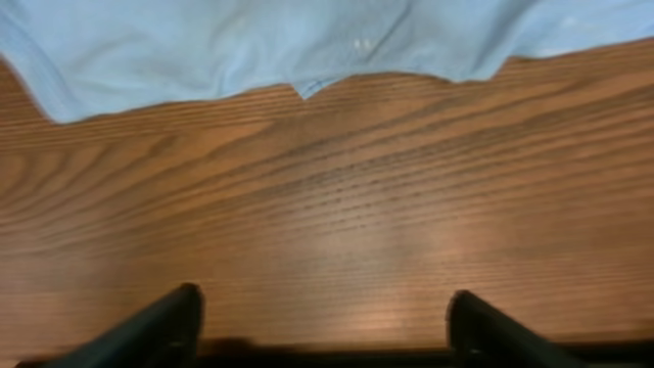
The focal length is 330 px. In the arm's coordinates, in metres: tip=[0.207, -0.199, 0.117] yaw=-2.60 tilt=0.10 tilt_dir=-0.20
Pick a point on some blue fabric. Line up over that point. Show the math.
Blue fabric: at (117, 55)
Going straight down, the gripper lands at: (341, 160)
Error right in the picture ≈ -0.137 m
Error up in the picture ≈ 0.064 m
Picture right, in the arm's axes = (cos(yaw), sin(yaw)) = (cos(-2.60), sin(-2.60)) = (-0.857, -0.516)
Picture up, in the arm's axes = (-sin(yaw), cos(yaw)) = (0.516, -0.857)
Move = error right * picture right + error up * picture up = -0.137 * (-0.857, -0.516) + 0.064 * (0.516, -0.857) = (0.150, 0.016) m
New position = tip + move = (0.207, -0.199) + (0.150, 0.016) = (0.357, -0.183) m
Distance to move = sqrt(0.150^2 + 0.016^2) = 0.151 m
Already lined up (within 0.02 m)? 0.151 >= 0.02, so no
